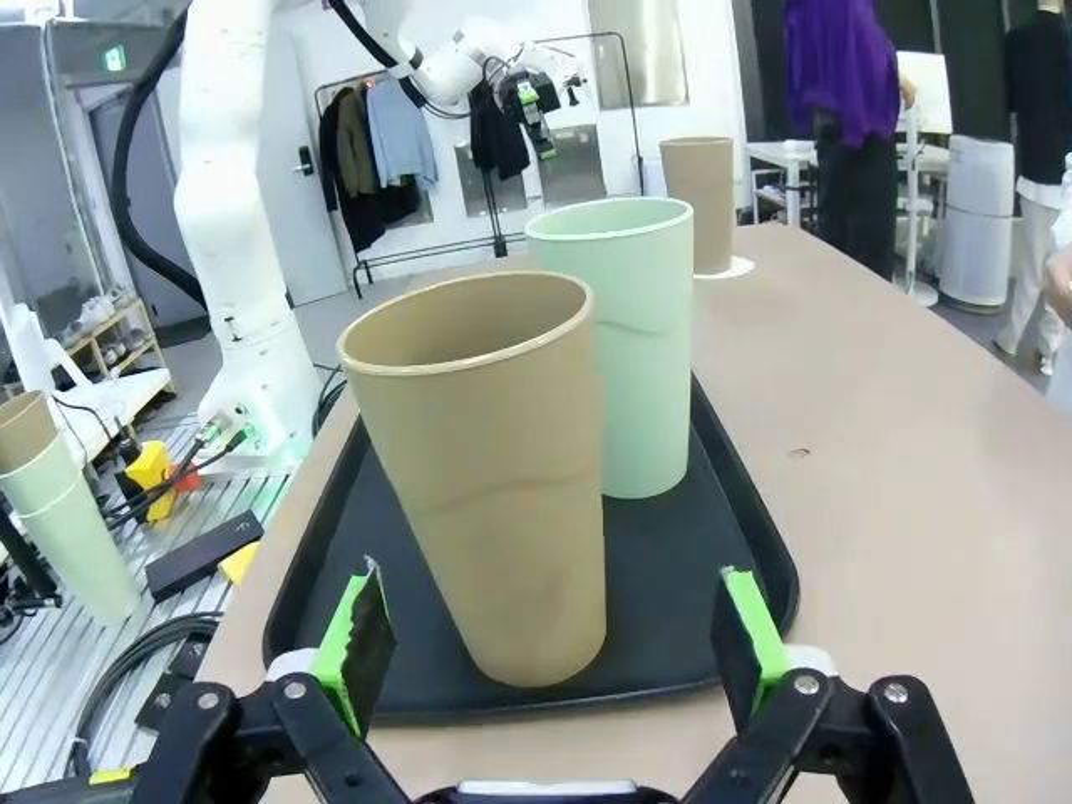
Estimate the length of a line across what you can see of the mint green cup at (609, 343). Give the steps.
Physical size ≈ 17.0 cm
Edge pixels: (609, 200), (609, 496)
Size in pixels = 496 - 200 = 296 px
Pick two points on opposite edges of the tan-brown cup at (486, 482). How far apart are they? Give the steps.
Physical size ≈ 6.9 cm
Edge pixels: (396, 491), (599, 472)
Size in pixels = sqrt((599 - 396)^2 + (491 - 472)^2) = 204 px
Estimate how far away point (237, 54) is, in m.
0.551
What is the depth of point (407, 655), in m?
0.269
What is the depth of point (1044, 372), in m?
1.872
